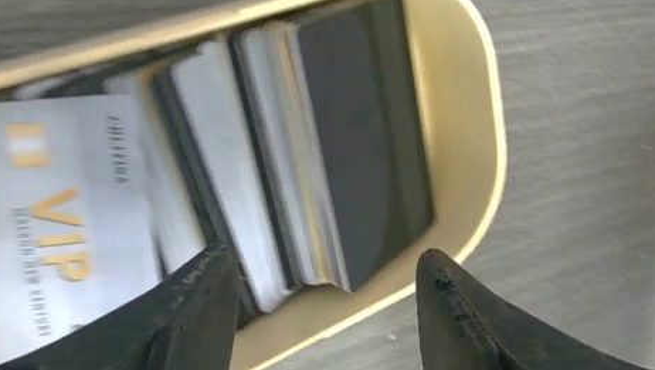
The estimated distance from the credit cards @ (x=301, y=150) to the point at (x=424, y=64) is 65 mm.
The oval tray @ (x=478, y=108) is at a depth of 207 mm.
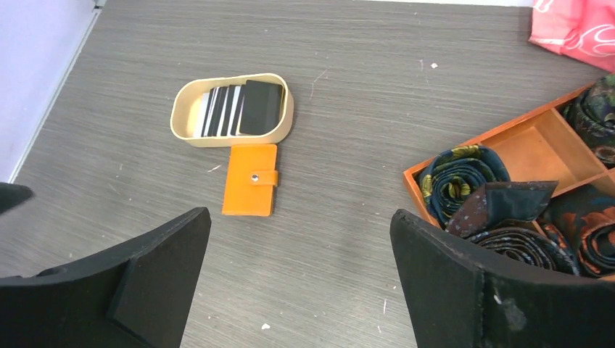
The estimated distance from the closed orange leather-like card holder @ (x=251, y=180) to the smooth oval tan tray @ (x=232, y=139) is 65 mm.
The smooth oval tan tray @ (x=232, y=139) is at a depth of 448 mm.
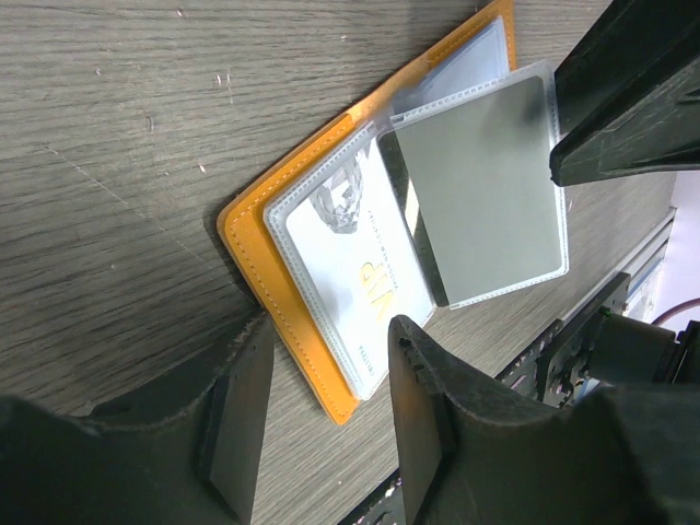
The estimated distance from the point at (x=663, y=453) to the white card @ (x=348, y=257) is 128 mm.
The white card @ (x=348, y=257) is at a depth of 157 mm.
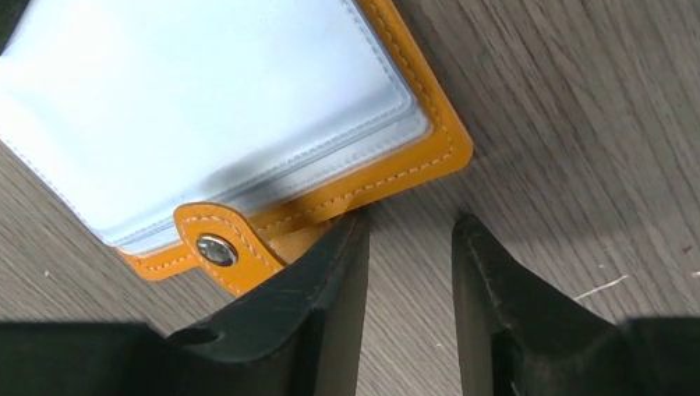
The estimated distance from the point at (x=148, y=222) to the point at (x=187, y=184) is 18 mm.
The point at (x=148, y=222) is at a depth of 154 mm.
